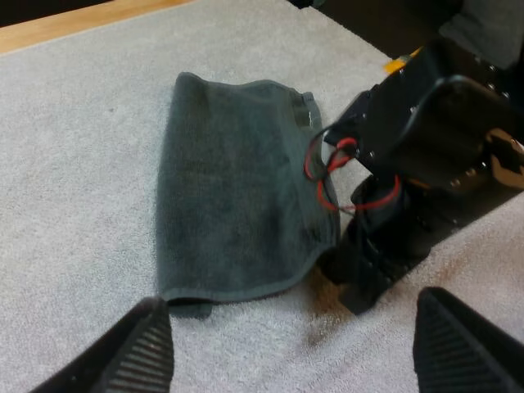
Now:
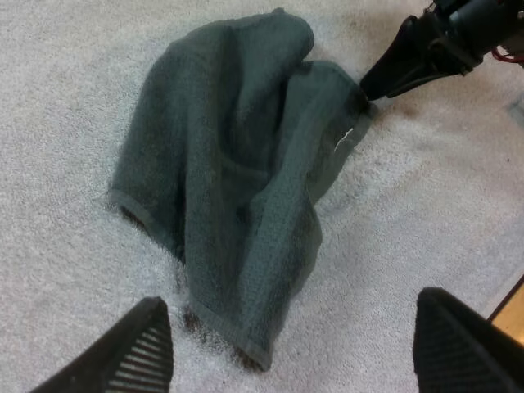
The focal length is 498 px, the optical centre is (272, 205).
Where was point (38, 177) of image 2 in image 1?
[91, 319]
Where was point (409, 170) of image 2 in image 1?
[440, 270]
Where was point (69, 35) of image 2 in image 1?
[112, 184]
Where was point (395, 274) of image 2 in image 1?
hidden
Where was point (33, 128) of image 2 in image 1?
[85, 273]
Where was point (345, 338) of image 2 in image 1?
out of view
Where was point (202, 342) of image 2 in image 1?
out of view
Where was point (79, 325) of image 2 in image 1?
out of view
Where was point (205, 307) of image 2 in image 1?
out of view
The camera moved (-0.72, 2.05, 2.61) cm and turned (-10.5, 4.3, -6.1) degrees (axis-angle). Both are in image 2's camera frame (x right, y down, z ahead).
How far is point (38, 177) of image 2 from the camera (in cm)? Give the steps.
Match in image 1: (91, 319)
Lens distortion: small
Corrected for the turn = (91, 319) rotated by (10.5, -4.3, 6.1) degrees = (45, 206)
Shift in y = 206 - 177 = 29 px
Pixels from centre = 206 - 205 = 1 px
Depth = (focal length * move down - pixels from centre * move ahead) / shift = (498 * 2.05 - 1 * 2.61) / 29 = (1020.9 - 2.61) / 29 = 1018.29 / 29 = 35.1 cm
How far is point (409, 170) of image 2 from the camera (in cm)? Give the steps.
Match in image 1: (440, 270)
Lens distortion: small
Corrected for the turn = (440, 270) rotated by (10.5, -4.3, 6.1) degrees = (395, 193)
Shift in y = 193 - 170 = 23 px
Pixels from centre = 193 - 205 = -12 px
Depth = (focal length * move down - pixels from centre * move ahead) / shift = (498 * 2.05 - (-12) * 2.61) / 23 = (1020.9 - (-31.32)) / 23 = 1052.22 / 23 = 45.7 cm
